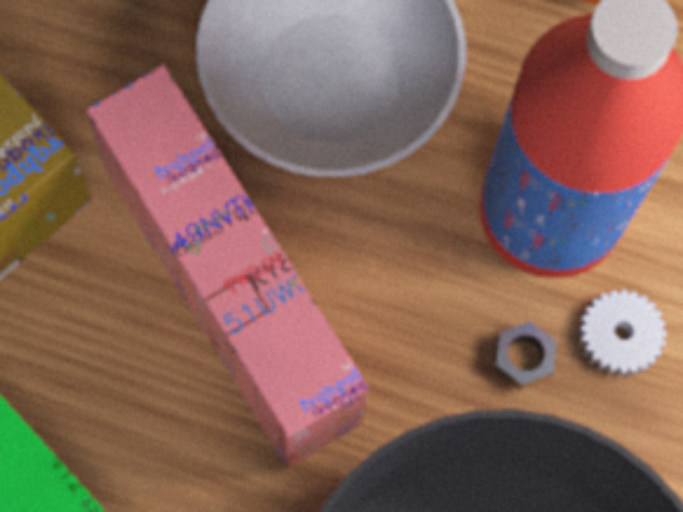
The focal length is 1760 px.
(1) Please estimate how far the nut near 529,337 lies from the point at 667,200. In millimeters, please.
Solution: approx. 98 mm
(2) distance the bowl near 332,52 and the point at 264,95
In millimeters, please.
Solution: approx. 40 mm
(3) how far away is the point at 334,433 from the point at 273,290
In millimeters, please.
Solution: approx. 82 mm
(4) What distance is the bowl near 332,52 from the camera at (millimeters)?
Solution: approx. 846 mm
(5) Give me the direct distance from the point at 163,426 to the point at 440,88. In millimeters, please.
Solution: approx. 202 mm
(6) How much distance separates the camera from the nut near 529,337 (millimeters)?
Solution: approx. 804 mm
